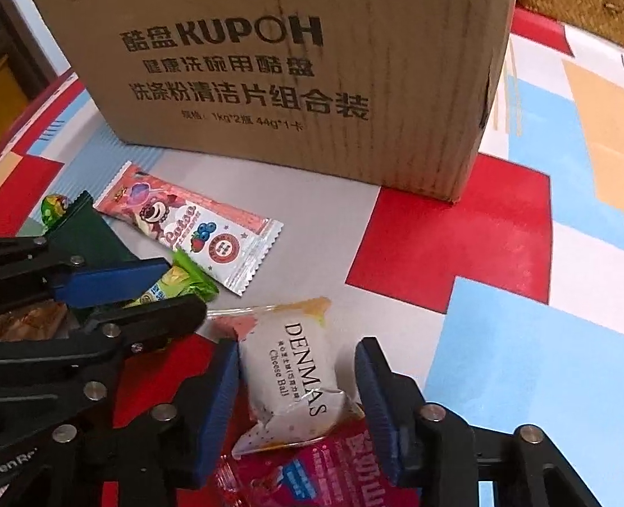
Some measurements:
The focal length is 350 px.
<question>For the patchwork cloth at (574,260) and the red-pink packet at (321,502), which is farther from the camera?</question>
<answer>the patchwork cloth</answer>
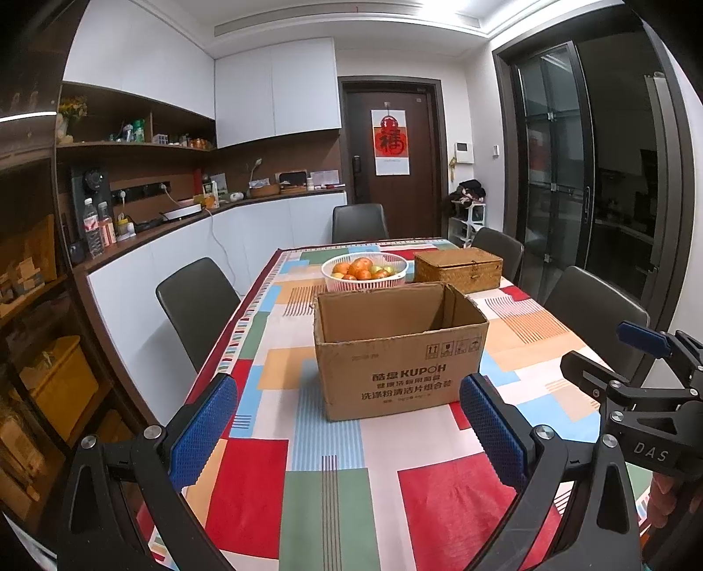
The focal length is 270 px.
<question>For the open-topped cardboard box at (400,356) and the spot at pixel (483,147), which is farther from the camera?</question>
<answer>the spot at pixel (483,147)</answer>
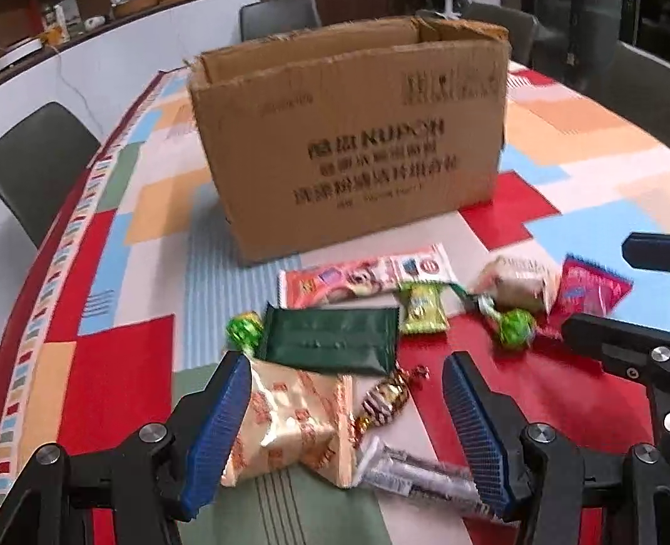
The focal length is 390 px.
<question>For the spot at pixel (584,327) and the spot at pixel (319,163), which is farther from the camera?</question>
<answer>the spot at pixel (319,163)</answer>
